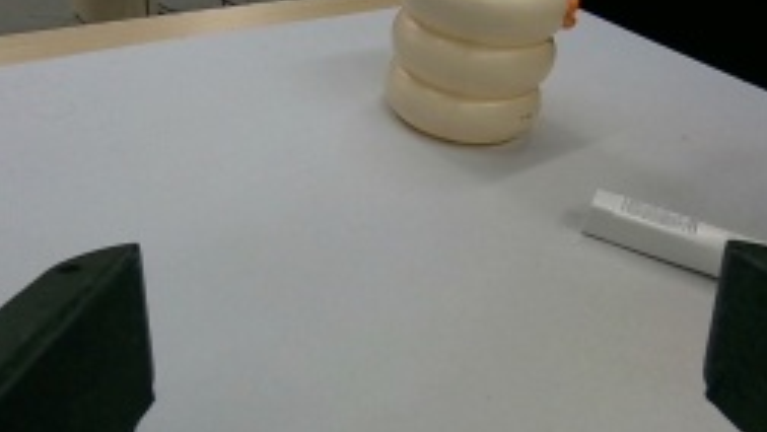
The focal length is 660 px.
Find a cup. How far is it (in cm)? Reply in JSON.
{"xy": [482, 44], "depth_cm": 37.0}
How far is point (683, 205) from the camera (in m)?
0.40
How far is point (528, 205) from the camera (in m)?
0.37
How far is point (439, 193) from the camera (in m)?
0.37
